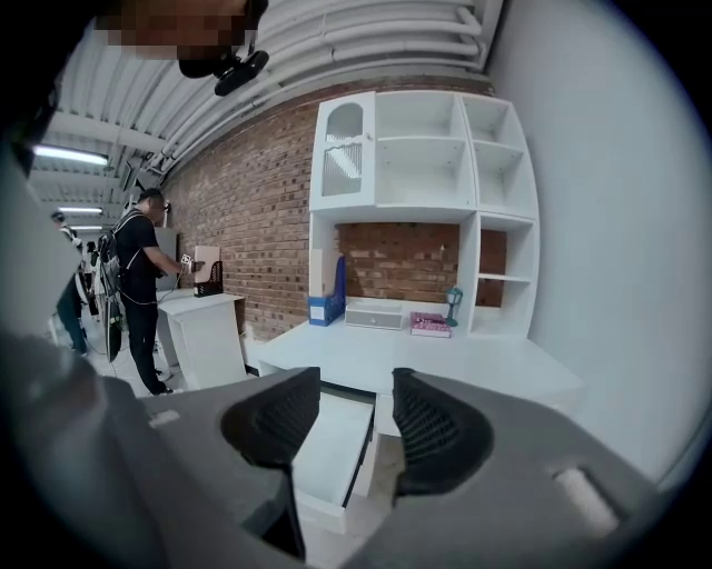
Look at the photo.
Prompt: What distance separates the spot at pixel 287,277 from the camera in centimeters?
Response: 114.9 cm

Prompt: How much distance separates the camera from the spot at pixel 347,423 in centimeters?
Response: 34.9 cm

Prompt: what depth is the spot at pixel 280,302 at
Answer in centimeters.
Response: 118.8 cm

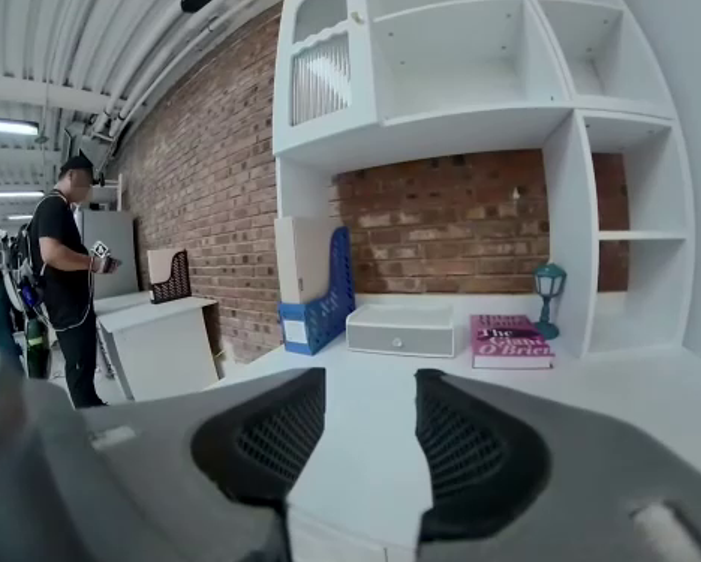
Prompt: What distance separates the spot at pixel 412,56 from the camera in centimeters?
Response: 46.4 cm

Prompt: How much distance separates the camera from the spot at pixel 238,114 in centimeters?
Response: 97.3 cm

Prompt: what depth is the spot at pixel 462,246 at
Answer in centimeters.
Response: 66.9 cm

